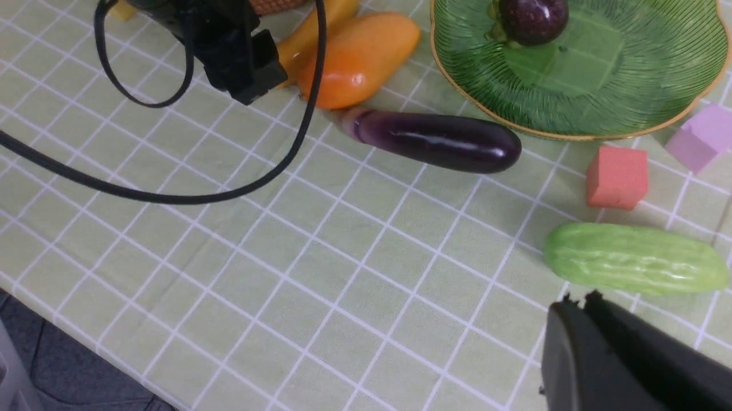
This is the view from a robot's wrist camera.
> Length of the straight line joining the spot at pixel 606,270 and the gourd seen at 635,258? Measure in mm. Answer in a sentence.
The straight-line distance between the spot at pixel 606,270 and the gourd seen at 635,258 is 20 millimetres.
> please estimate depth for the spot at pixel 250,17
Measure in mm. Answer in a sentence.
The camera is separated from the spot at pixel 250,17 by 353 millimetres.
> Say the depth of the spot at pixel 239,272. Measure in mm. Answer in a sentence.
The camera is separated from the spot at pixel 239,272 by 421 millimetres.
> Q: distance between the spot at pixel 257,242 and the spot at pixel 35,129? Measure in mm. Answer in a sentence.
Measured point to point, the spot at pixel 257,242 and the spot at pixel 35,129 are 265 millimetres apart.
